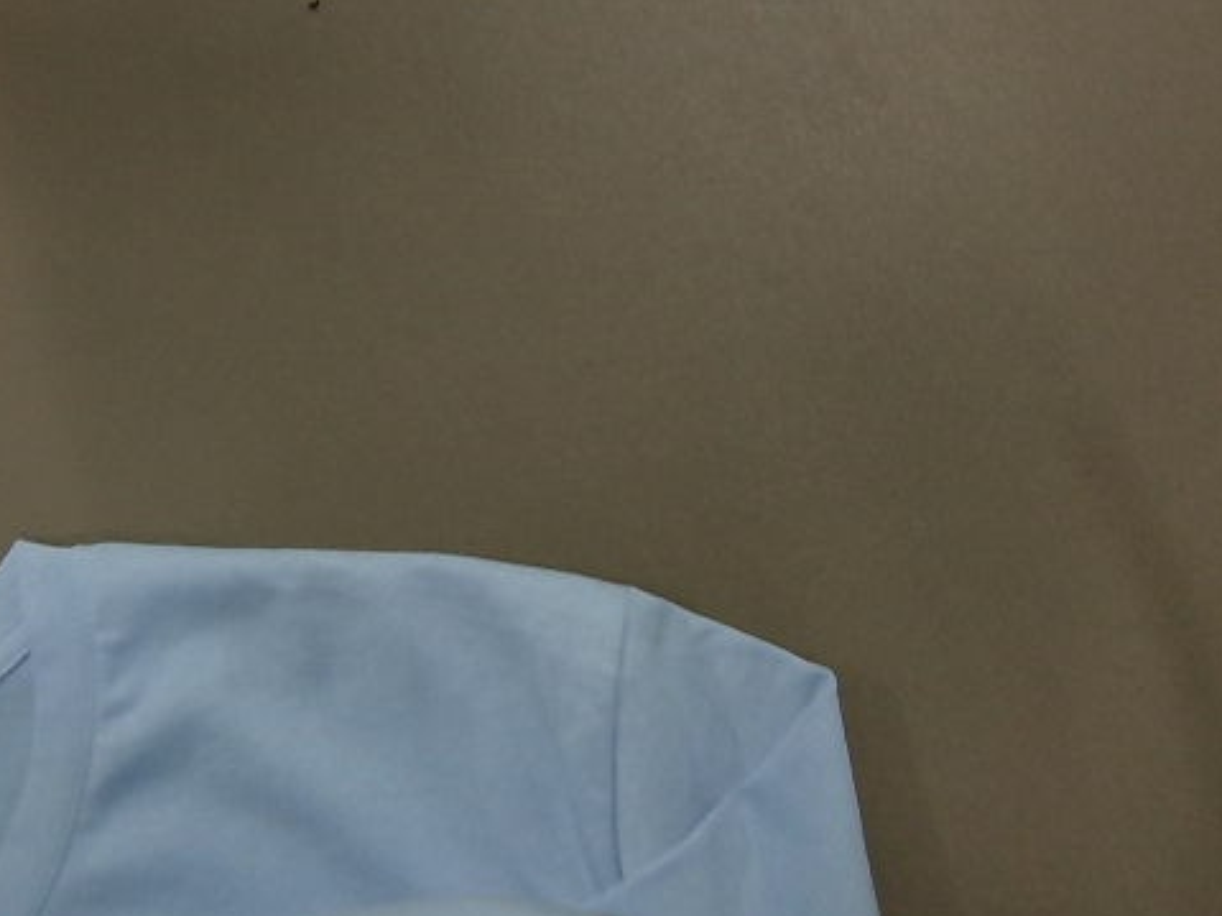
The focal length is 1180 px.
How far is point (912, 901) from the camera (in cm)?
25.1
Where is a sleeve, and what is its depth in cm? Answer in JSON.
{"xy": [746, 881], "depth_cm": 25.1}
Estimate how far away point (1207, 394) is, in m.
0.250
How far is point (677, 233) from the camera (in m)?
0.285
